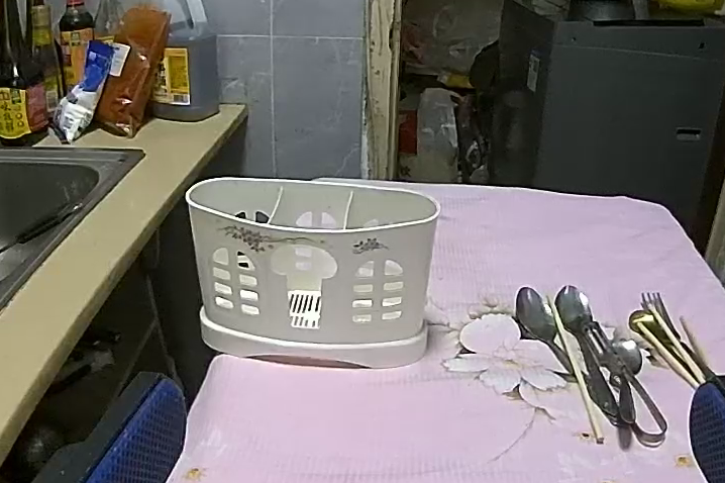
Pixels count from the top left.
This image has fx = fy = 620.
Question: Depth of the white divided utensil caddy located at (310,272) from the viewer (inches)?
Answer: 17.3 in

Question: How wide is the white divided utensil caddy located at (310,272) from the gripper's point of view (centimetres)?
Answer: 17.8 cm

